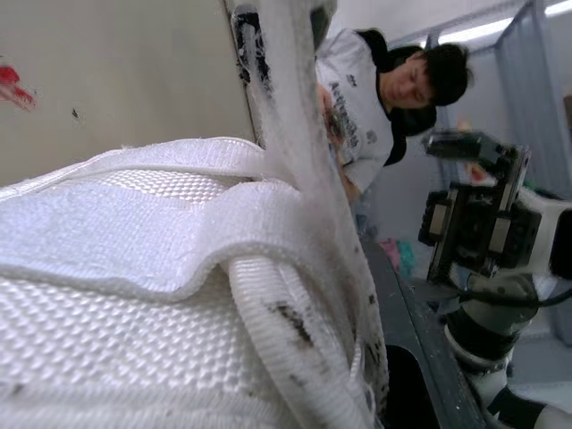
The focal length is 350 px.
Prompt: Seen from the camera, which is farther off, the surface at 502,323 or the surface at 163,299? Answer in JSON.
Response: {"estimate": "surface at 502,323"}

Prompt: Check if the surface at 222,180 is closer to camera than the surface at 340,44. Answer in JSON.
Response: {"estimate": true}

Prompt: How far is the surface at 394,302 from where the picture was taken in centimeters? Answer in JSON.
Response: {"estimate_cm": 7.3}

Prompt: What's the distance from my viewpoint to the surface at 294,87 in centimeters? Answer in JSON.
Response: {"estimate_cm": 6.3}

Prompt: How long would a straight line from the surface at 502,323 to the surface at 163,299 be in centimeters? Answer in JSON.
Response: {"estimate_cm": 29.7}

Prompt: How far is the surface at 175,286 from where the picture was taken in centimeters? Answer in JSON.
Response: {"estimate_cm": 5.6}

